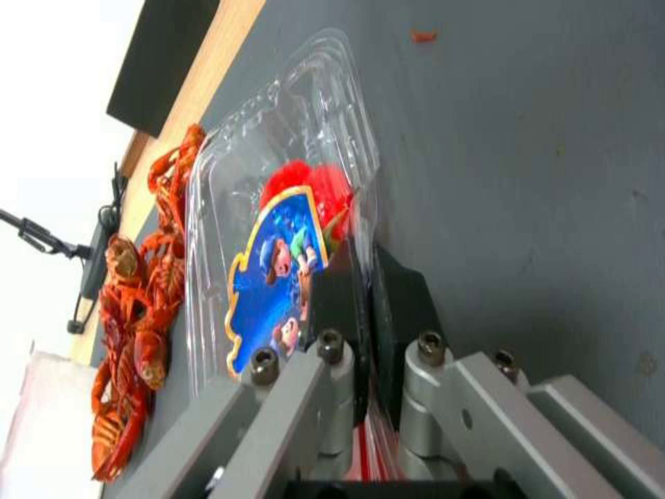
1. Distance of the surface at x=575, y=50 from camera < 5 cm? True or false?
false
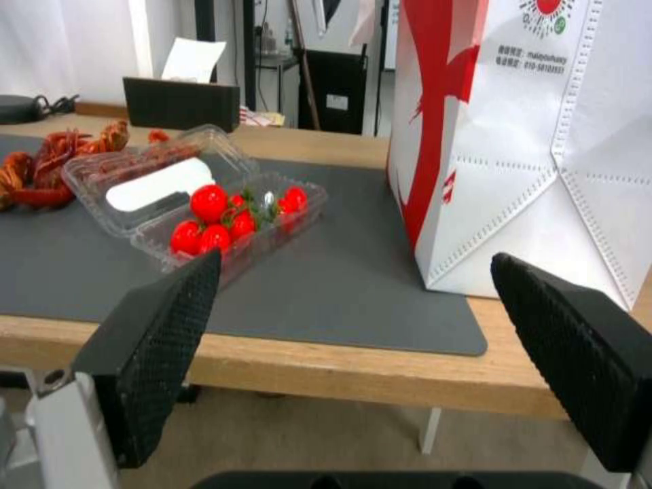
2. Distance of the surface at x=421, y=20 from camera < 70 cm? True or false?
true
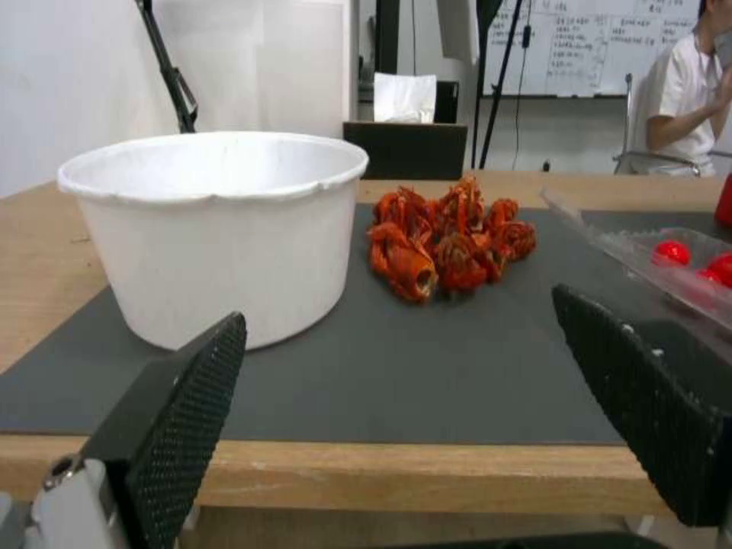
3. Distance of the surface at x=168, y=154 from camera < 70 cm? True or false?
true
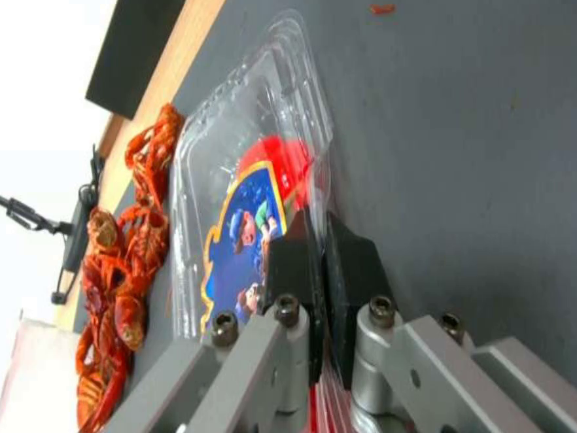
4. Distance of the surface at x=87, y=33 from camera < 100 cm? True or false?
true
